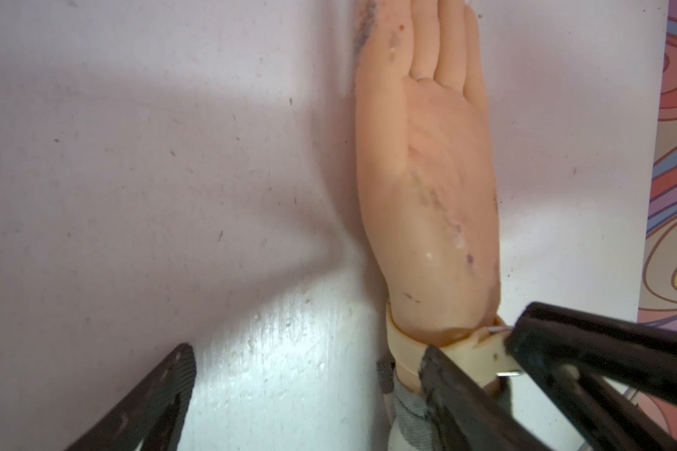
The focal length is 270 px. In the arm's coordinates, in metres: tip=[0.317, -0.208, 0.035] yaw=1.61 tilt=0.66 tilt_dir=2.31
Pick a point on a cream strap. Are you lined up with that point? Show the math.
Cream strap: pixel (477, 354)
Spot straight below the gripper: (275, 332)
Gap right in the image ≈ 0.074 m
Gap up in the image ≈ -0.010 m
Image right, in the arm's axes = (cos(yaw), sin(yaw)) = (cos(1.61), sin(1.61)) = (-0.039, 0.999)
Image up, in the arm's axes = (-sin(yaw), cos(yaw)) = (-0.999, -0.039)
Move = gap right · image right + gap up · image up = 0.074 · (-0.039, 0.999) + (-0.010) · (-0.999, -0.039) = (0.007, 0.074) m
New position = tip + move = (0.317, -0.208) + (0.007, 0.074) = (0.324, -0.134) m
Length of the move = √(0.007² + 0.074²) = 0.074 m
Lined up (within 0.02 m)? 0.074 ≥ 0.02, so no
